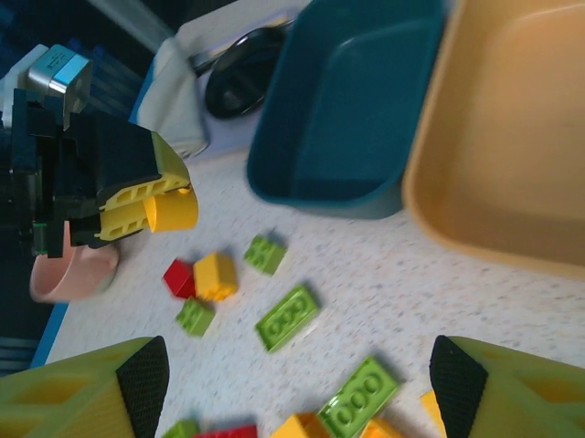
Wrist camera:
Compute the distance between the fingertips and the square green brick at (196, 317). approx 315 mm
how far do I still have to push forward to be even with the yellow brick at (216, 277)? 237 mm along the approach axis.
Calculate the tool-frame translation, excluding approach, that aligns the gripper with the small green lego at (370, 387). 56 mm right and 159 mm down, then it's aligned.
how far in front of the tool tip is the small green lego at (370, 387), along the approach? Around 119 mm to go.
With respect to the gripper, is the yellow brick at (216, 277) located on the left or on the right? From what I can see, left.
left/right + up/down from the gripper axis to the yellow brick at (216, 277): To center the yellow brick at (216, 277) on the tool axis, the gripper moves 83 mm left and 142 mm down.
